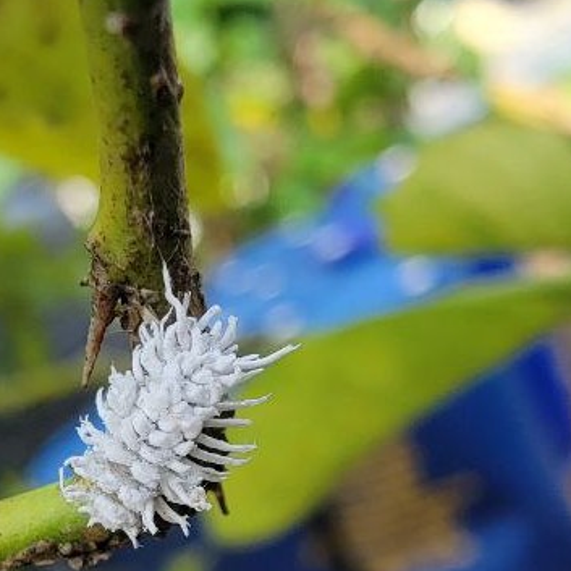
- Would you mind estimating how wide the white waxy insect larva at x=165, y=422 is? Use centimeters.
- 0.7cm
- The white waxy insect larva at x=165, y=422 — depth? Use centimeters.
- 7.8cm
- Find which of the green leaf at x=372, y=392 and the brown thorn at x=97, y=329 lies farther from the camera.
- the green leaf
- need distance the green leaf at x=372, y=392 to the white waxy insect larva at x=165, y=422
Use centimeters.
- 7.7cm
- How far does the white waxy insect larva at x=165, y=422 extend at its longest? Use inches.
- 0.5in
